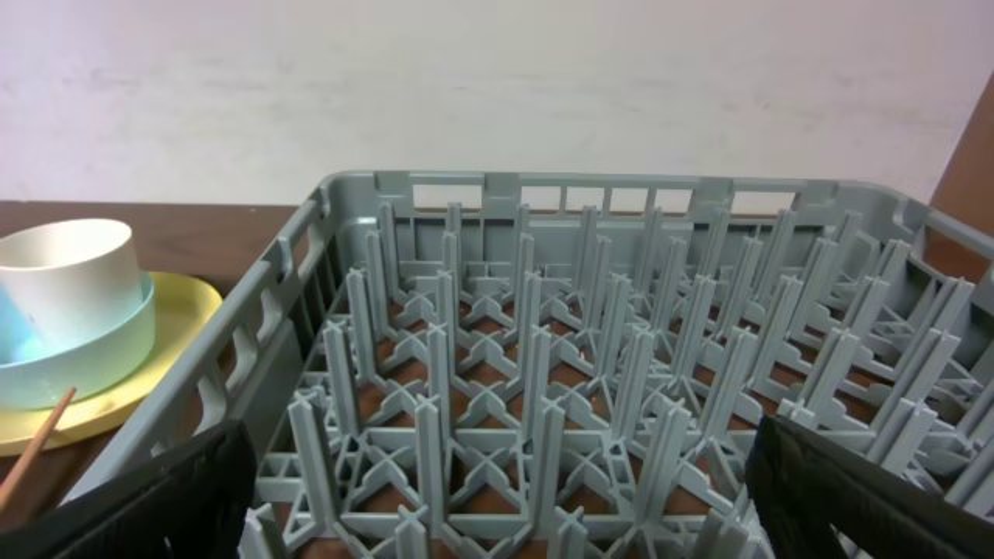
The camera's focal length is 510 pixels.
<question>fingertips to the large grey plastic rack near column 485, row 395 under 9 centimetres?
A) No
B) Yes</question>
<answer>A</answer>
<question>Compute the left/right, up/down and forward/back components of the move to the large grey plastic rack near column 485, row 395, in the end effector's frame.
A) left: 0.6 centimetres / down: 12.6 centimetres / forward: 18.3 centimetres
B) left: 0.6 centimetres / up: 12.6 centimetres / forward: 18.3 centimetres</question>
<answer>A</answer>
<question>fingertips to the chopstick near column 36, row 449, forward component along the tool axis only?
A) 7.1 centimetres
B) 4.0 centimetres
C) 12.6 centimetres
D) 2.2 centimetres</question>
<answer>C</answer>
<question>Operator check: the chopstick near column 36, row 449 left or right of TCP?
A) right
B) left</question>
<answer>B</answer>
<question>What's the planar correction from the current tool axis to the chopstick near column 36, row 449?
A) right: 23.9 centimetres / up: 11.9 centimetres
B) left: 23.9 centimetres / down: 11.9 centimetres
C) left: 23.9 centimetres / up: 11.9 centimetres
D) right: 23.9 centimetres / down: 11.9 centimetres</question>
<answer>B</answer>
